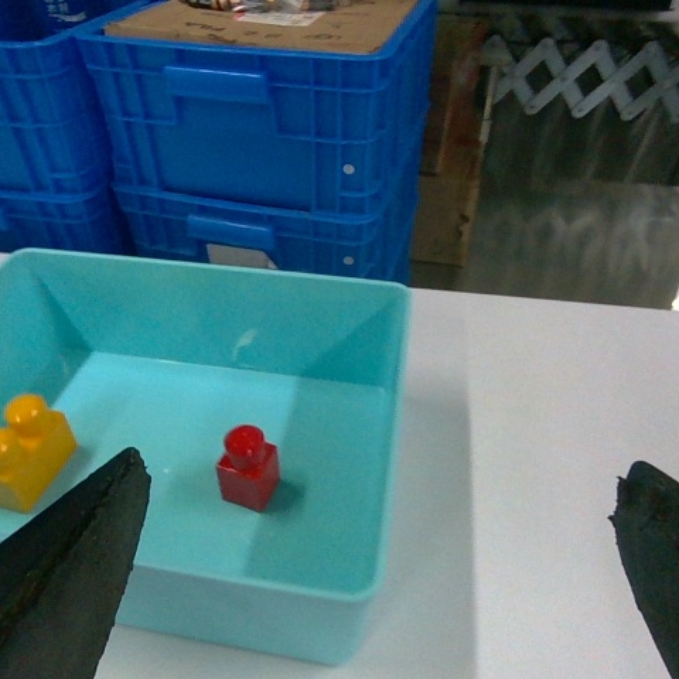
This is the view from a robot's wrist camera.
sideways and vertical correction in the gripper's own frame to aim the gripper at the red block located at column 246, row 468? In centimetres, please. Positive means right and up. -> -5.9, -17.3
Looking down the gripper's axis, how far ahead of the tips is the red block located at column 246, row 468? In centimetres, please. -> 19.8
